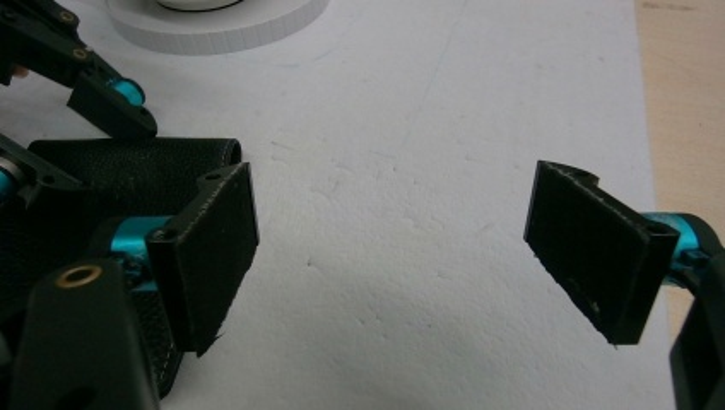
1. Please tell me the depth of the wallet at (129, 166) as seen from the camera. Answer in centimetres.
16.5 centimetres
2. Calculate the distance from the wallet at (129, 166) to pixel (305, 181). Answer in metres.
0.078 metres
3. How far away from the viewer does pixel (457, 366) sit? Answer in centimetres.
12.7 centimetres
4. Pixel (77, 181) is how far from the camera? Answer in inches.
6.1 inches
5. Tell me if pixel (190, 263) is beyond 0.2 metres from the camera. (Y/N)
N
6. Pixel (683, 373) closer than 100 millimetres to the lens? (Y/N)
Y
